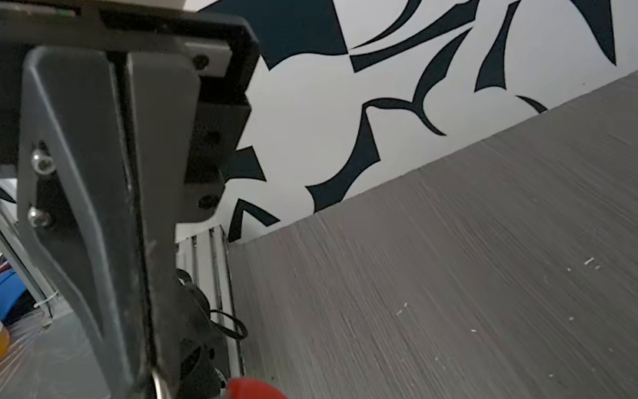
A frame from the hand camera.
- Please report the distance between the lens and the spot at pixel [11, 159]. (in inches) Format: JSON
- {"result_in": 5.6}
- Where along the depth axis is the spot at pixel [46, 134], counting from the camera in inches? Format: JSON
- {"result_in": 4.5}
- From where this photo was taken, how far away is the spot at pixel [304, 201] in inches? Format: JSON
- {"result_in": 31.8}
- What distance is the spot at pixel [380, 332] from the camera at in inches? Format: JSON
- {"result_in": 21.3}
- The spot at pixel [256, 218] nearer to the lens than the spot at pixel [333, 397]? Format: JSON
- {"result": false}
- the depth at the spot at pixel [391, 279] in inches? Format: JSON
- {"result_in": 23.3}
- What's the spatial distance between the spot at pixel [11, 159] and the spot at pixel [256, 218] in inches? Format: JSON
- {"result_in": 25.9}
